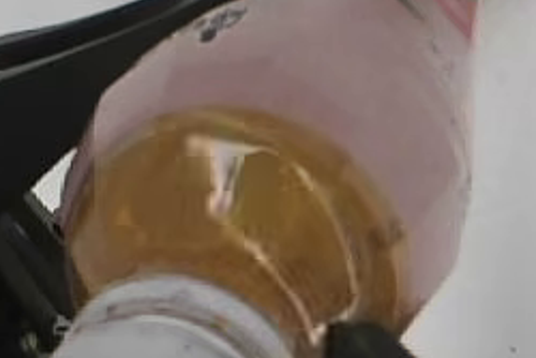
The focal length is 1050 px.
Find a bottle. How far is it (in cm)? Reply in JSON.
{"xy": [266, 187], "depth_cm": 13.1}
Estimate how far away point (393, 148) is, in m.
0.139
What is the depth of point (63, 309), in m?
0.198
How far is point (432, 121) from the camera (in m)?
0.147
